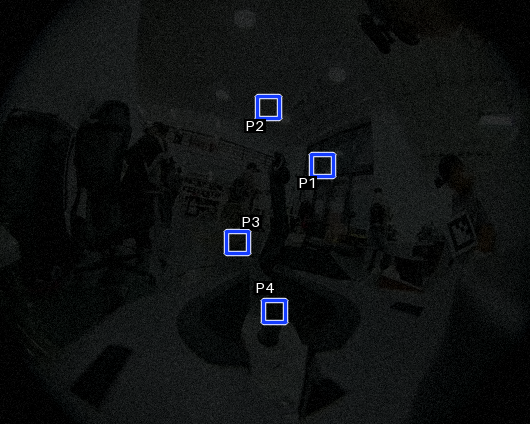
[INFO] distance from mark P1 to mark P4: 18.6 ft
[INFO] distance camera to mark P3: 7.4 ft
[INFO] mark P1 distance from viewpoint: 16.0 ft
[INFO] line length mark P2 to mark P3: 18.3 ft
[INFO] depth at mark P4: 0.6 ft
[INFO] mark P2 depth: 14.8 ft
